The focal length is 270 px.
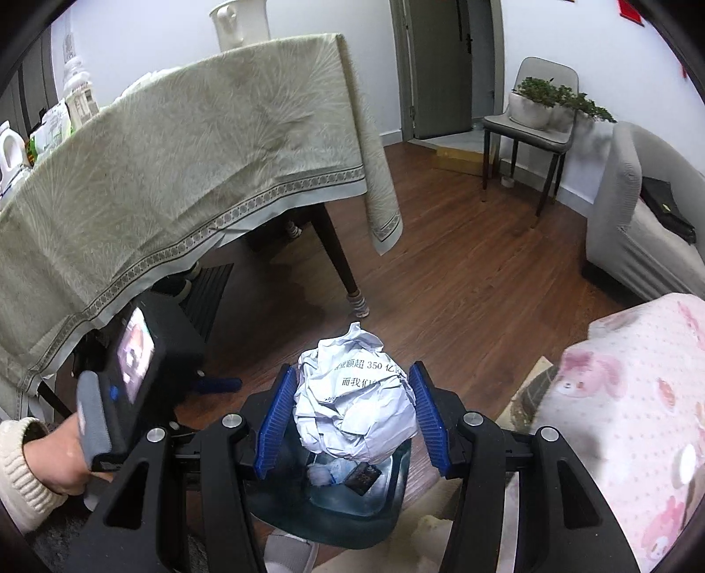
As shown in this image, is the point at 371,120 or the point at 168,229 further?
the point at 371,120

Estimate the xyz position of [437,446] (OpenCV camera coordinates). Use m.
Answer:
(0.026, 0.046, 0.071)

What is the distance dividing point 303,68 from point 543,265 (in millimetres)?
1027

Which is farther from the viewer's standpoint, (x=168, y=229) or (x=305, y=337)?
(x=305, y=337)

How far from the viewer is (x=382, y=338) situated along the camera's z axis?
75.6 centimetres

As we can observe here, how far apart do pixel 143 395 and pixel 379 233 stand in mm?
478

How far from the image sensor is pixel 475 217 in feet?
3.628

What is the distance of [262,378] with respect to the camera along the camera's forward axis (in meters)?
0.710

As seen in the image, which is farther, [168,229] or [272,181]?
[272,181]

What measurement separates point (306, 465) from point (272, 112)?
2.236ft

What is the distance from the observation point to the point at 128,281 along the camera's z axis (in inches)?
12.61

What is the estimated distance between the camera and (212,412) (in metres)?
0.646

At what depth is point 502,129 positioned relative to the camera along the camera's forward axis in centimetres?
86.9

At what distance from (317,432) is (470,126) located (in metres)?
2.994

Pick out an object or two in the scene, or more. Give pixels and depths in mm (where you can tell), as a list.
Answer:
- grey armchair (639, 221)
- beige cloth (176, 154): 260 mm
- pink cloth (617, 419)

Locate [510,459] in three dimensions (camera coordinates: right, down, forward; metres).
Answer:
(0.046, 0.047, 0.058)

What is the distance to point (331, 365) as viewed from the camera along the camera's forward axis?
10.8 centimetres

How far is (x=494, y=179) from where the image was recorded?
1.365 metres
